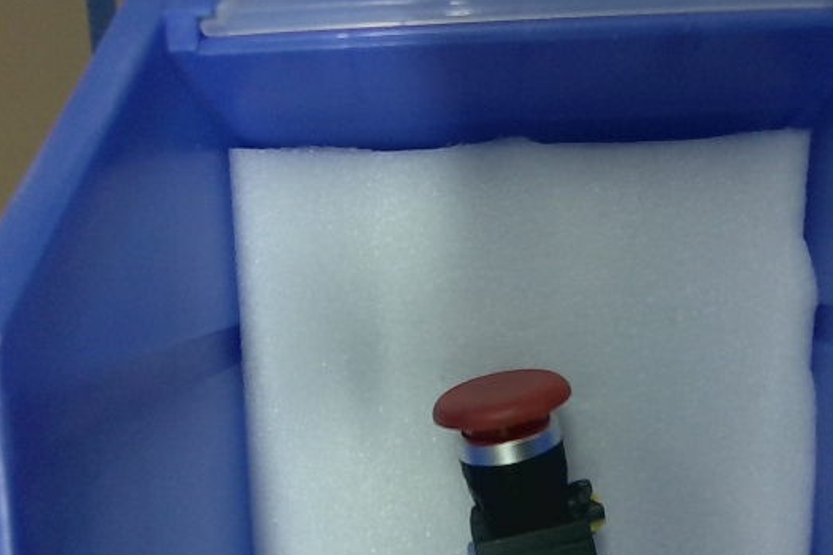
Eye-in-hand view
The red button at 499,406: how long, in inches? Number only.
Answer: 1.4
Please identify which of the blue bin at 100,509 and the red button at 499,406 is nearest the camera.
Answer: blue bin
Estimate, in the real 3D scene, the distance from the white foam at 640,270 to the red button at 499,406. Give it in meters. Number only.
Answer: 0.065
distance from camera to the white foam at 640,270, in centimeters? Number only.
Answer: 22.0
